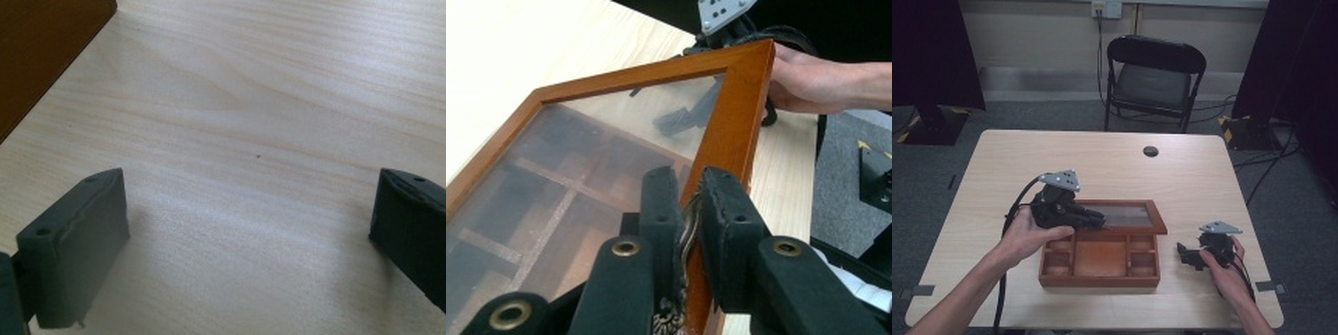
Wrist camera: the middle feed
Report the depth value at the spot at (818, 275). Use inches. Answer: 2.5
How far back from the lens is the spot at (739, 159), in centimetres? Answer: 15.1
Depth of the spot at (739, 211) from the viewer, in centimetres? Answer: 8.2
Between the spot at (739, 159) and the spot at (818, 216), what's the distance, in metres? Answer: 1.253
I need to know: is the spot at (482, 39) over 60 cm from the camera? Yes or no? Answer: no
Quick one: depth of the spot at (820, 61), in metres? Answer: 0.344
